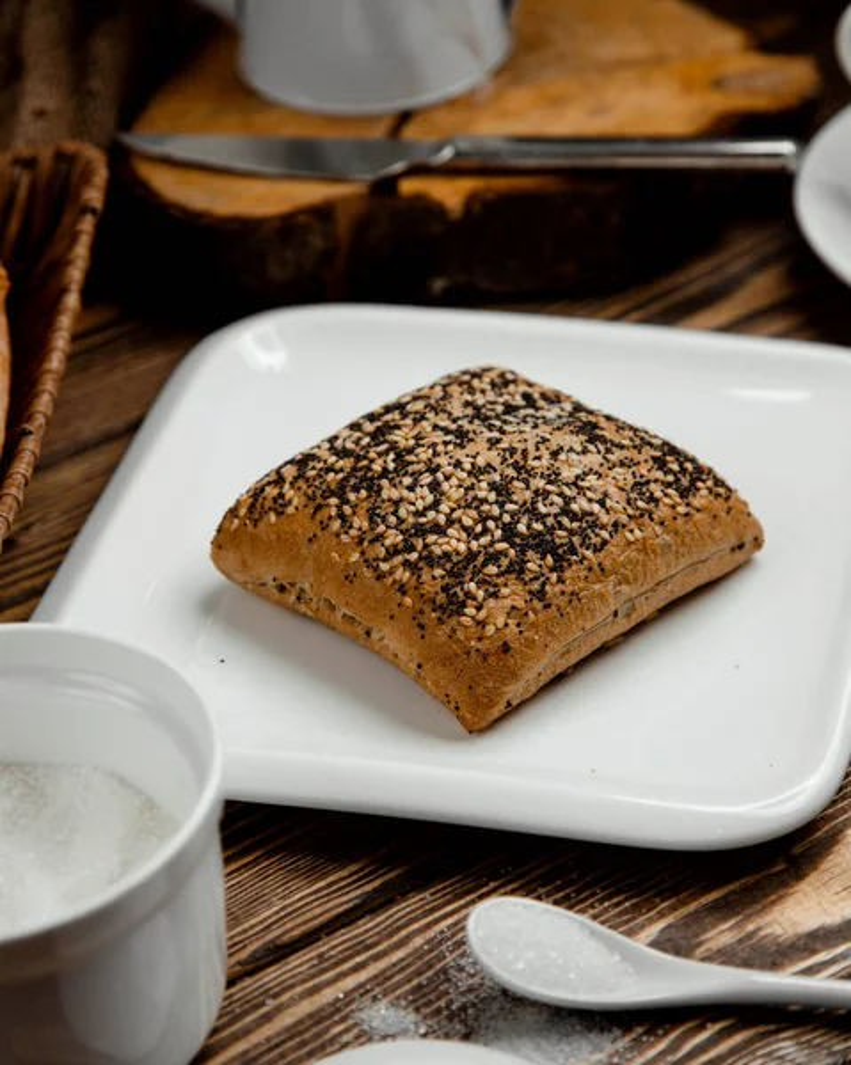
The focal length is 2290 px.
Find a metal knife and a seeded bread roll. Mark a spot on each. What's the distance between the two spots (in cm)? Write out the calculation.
Metal knife: at (459, 155), depth: about 68.4 cm
Seeded bread roll: at (484, 533), depth: about 52.9 cm
Offset in the image plane: about 11.3 cm
Depth offset = 68.4 - 52.9 = 15.5 cm
Straight-line distance = sqrt(offset in the image plane^2 + depth offset^2) = sqrt(11.3^2 + 15.5^2) = 19.2 cm
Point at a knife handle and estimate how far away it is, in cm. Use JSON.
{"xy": [620, 155], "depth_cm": 67.8}
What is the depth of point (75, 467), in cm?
64.0
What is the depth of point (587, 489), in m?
0.542
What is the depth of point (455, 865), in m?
0.497
